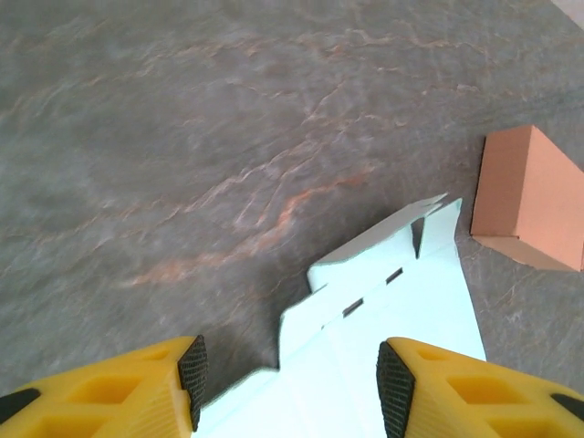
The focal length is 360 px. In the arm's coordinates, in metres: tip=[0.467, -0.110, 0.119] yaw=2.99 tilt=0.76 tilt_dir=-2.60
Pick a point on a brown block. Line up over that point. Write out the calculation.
Brown block: at (534, 196)
Spot straight below the gripper: (169, 291)
Gap right in the picture ≈ 0.303 m
Gap up in the picture ≈ 0.052 m
Picture right, in the arm's axes = (cos(yaw), sin(yaw)) = (cos(2.99), sin(2.99)) = (-0.989, 0.151)
Picture up, in the arm's axes = (-sin(yaw), cos(yaw)) = (-0.151, -0.989)
Move = gap right × picture right + gap up × picture up = 0.303 × (-0.989, 0.151) + 0.052 × (-0.151, -0.989) = (-0.308, -0.006) m
New position = tip + move = (0.467, -0.110) + (-0.308, -0.006) = (0.159, -0.116) m
Distance to move = √((-0.308)² + (-0.006)²) = 0.308 m
Lined up before moving (within 0.02 m)? 0.308 ≥ 0.02, so no
